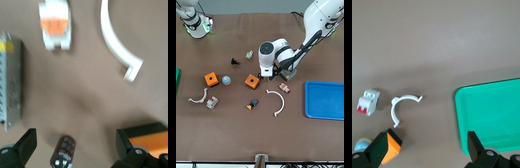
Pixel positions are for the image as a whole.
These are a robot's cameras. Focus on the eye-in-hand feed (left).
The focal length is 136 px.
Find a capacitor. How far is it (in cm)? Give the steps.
Location: (64, 153)
Edge pixels: (54, 150), (74, 154)
Size in the image = √((74 − 54)² + (154 − 150)²) = 20 px
Actual size ≈ 2.8 cm
Depth = focal length × actual size ÷ size in the image = 136 × 2.8 ÷ 20 = 19.0 cm
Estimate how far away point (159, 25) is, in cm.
18.7
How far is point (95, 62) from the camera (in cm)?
19.9
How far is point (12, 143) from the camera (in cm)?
22.3
